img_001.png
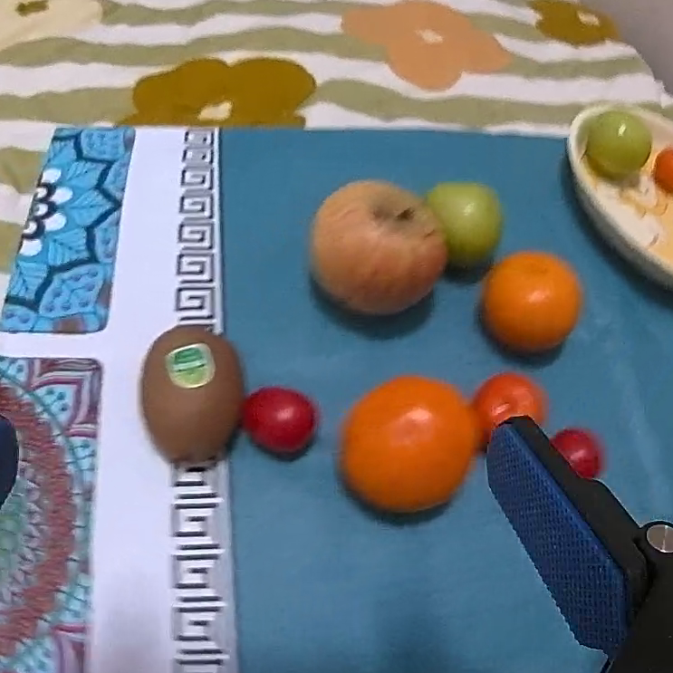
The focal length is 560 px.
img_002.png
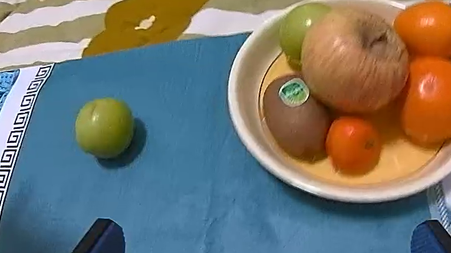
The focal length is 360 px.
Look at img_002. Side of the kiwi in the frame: right.
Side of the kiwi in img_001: left.
